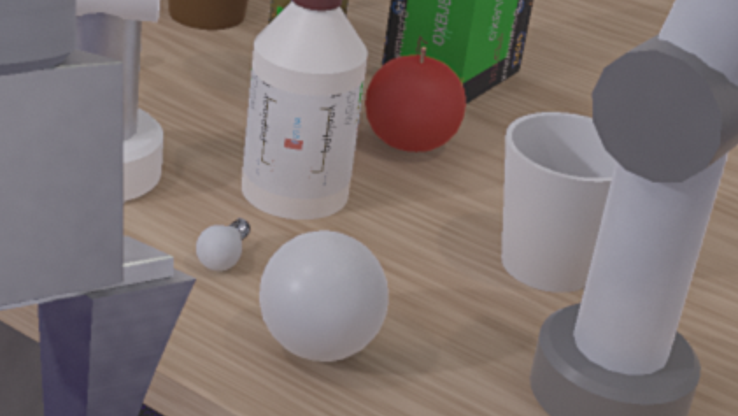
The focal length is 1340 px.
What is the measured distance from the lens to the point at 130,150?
0.791m

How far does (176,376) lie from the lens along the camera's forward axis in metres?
0.679

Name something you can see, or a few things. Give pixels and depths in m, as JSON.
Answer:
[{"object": "ball", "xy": [323, 295], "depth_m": 0.663}, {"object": "bottle", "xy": [304, 104], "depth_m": 0.773}]

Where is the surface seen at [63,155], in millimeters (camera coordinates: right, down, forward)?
(-70, -12, 301)

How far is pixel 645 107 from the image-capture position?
23.38 inches

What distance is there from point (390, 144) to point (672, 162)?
1.044ft

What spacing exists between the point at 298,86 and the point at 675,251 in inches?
9.52

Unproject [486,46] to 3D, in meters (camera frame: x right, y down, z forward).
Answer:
(0.084, -0.115, 0.960)

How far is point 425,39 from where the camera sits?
3.123ft

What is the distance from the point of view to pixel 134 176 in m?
0.796

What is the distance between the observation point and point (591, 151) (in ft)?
2.622

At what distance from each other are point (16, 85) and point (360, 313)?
0.395 meters

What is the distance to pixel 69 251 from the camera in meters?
0.308

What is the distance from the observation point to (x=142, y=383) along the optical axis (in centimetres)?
34.5
